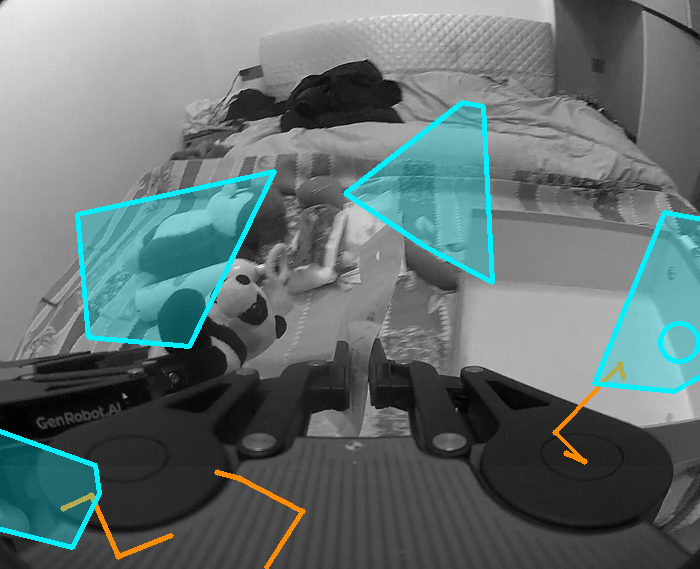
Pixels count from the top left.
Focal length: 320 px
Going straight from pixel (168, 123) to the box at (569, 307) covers 201.2 centimetres.
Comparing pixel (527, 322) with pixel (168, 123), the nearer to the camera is pixel (527, 322).
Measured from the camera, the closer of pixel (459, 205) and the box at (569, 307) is the box at (569, 307).
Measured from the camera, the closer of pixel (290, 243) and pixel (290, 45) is pixel (290, 243).
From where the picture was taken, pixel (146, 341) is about 42.7 centimetres away.
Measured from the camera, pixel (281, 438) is 5.7 centimetres away.
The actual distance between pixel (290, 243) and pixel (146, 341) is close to 31.0 centimetres.
